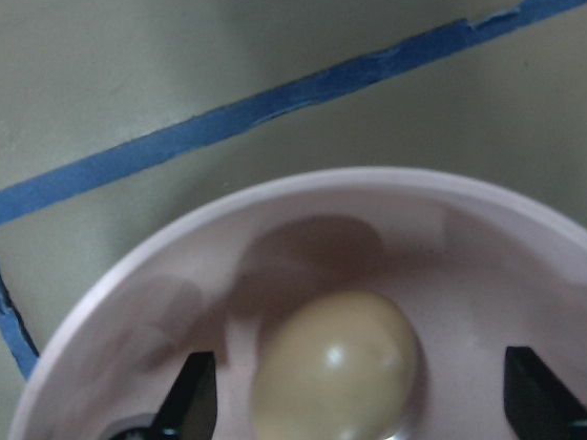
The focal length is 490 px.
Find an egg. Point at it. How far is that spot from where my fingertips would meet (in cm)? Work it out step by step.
Where the fingertips would meet: at (356, 364), depth ≈ 16.0 cm
Egg: at (335, 372), depth ≈ 14.3 cm
Forward = object depth - fingertip depth = 14.3 - 16.0 = -1.7 cm
Right of the fingertips ≈ -0.8 cm
Down from the fingertips ≈ -0.4 cm
Straight-line distance = √(forward² + right² + down²) = √((-1.7)² + (-0.8)² + (-0.4)²) = 1.9 cm
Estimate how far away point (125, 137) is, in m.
0.153
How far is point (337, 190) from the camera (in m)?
0.158
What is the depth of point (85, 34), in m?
0.147
